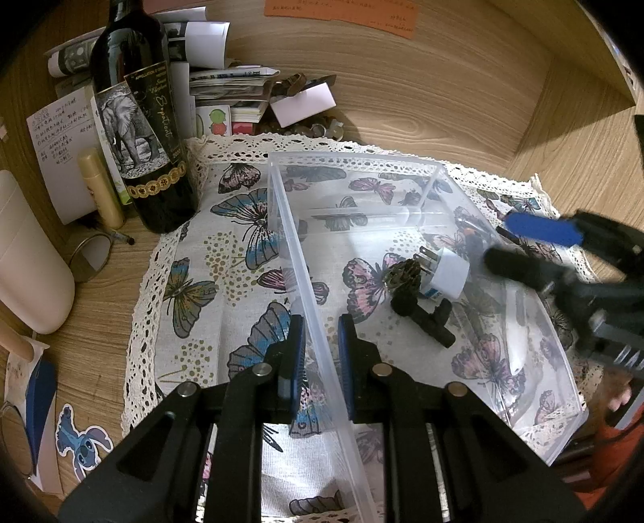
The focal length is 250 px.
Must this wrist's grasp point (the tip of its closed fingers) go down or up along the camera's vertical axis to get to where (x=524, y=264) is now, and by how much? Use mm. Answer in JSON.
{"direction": "up", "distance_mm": 32}

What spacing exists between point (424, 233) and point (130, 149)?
29.0 centimetres

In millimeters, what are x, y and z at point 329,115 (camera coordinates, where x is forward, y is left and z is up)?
(327, -11, 216)

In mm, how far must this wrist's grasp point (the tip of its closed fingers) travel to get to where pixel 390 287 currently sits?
82

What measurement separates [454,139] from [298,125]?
29.6cm

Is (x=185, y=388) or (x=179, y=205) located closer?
(x=185, y=388)

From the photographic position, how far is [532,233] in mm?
119

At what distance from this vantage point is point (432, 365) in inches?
6.38

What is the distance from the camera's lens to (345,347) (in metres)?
0.09

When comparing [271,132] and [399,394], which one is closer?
[399,394]

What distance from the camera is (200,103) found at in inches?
7.28

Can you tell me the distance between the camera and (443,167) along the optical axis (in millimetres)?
201

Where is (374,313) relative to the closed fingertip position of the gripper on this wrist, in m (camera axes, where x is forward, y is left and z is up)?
(0.053, -0.040, -0.007)

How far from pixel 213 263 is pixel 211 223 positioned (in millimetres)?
48

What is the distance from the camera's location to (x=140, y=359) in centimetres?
13.1

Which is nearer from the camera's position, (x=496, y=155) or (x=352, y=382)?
(x=352, y=382)

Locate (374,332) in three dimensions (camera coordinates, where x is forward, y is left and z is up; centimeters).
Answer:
(17.4, -3.9, -5.3)

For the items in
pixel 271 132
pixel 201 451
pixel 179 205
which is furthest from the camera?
pixel 271 132

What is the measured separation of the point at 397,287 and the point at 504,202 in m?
0.33

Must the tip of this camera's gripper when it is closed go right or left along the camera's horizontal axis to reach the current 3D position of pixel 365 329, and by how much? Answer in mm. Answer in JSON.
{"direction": "right", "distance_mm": 32}

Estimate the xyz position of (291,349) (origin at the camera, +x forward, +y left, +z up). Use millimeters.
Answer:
(90, 12, -34)

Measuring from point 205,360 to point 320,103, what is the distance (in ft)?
0.93

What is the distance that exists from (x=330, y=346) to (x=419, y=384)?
3.81 inches

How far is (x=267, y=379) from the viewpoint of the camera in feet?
0.23

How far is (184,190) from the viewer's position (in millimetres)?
204

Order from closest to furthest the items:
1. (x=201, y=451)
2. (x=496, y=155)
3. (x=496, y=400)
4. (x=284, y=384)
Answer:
(x=201, y=451)
(x=284, y=384)
(x=496, y=400)
(x=496, y=155)

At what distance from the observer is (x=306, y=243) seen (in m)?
0.22
